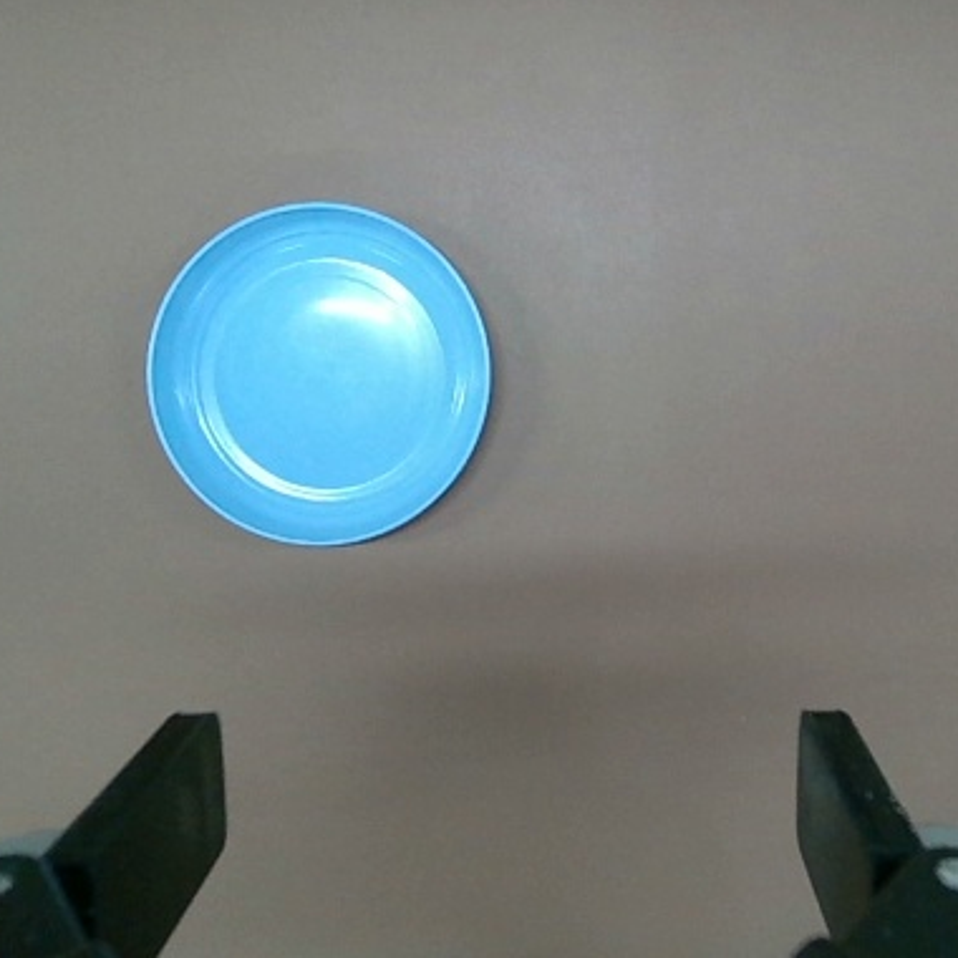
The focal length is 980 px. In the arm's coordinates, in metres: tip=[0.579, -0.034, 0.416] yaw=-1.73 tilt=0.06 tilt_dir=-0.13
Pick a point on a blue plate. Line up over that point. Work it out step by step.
Blue plate: at (318, 359)
Spot straight below the gripper: (561, 446)
Error right in the picture ~ -0.142 m
Error up in the picture ~ 0.056 m
Picture right, in the arm's axes = (cos(yaw), sin(yaw)) = (cos(-1.73), sin(-1.73)) = (-0.159, -0.987)
Picture up, in the arm's axes = (-sin(yaw), cos(yaw)) = (0.987, -0.159)
Move = error right * picture right + error up * picture up = -0.142 * (-0.159, -0.987) + 0.056 * (0.987, -0.159) = (0.078, 0.131) m
New position = tip + move = (0.579, -0.034) + (0.078, 0.131) = (0.657, 0.097) m
Distance to move = sqrt(0.078**2 + 0.131**2) = 0.152 m
Lined up before the move (within 0.02 m)? 0.152 >= 0.02, so no
